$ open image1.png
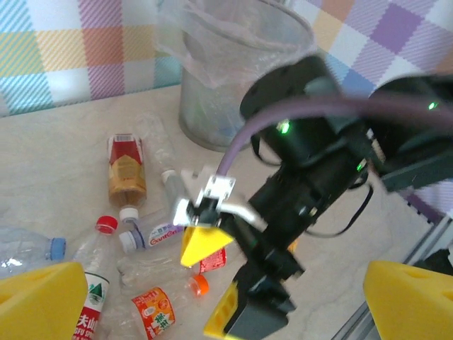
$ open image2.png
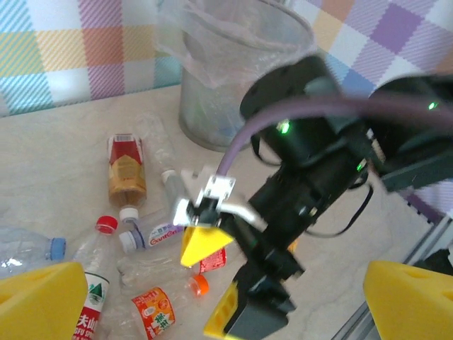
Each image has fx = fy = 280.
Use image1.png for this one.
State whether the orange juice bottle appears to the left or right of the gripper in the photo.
left
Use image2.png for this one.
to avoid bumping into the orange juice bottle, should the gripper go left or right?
right
